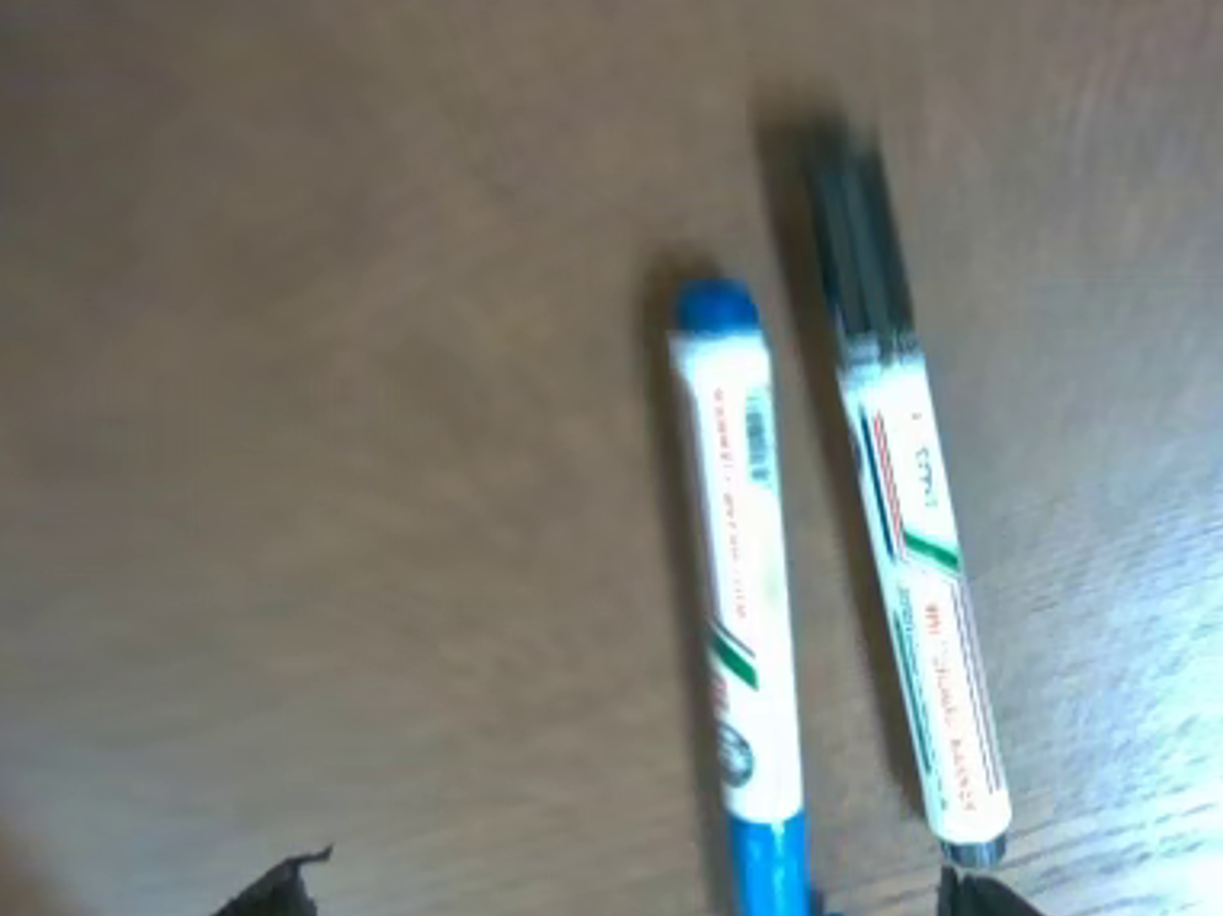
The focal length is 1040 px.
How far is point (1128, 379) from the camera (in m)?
0.20
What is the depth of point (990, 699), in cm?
21.8
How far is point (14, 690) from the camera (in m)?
0.23
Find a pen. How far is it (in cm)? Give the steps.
Location: (882, 369)
Edges: (866, 507), (947, 491)
Size in pixels = sqrt((947 - 866)^2 + (507 - 491)^2) = 83 px
True size: about 1.5 cm
Distance = focal length * true size / size in pixels = 1040 * 1.5 / 83 = 18.8 cm
